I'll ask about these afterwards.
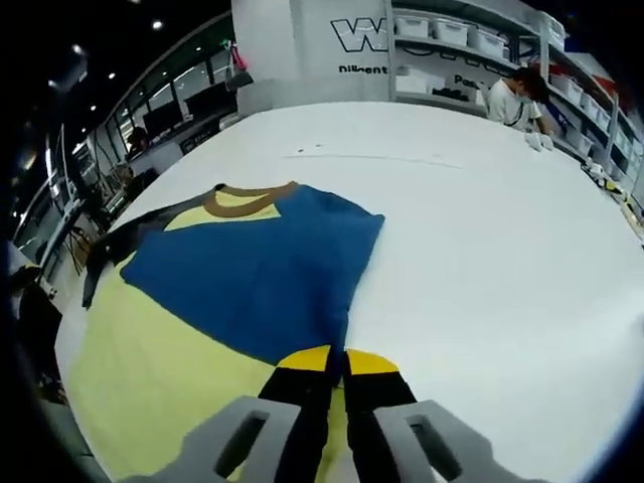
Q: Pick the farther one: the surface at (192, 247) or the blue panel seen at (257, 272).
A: surface at (192, 247)
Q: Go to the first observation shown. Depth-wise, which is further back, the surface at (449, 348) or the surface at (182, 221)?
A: surface at (182, 221)
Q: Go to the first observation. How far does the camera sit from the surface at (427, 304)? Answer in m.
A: 0.136
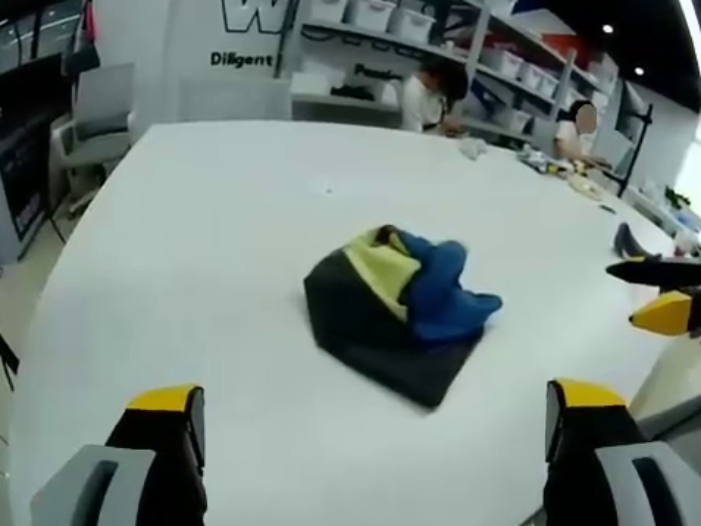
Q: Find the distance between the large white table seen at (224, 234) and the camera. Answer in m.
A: 0.424
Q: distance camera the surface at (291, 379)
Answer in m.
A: 0.268
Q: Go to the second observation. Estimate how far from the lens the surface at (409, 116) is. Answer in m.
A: 1.662
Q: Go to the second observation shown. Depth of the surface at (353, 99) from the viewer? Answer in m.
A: 2.000
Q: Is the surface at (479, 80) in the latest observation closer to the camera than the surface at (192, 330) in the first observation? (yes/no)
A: No.
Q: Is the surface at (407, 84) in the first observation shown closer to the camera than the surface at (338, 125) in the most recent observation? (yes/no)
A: No.
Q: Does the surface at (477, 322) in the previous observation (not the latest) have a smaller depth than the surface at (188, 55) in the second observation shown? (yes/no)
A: Yes.
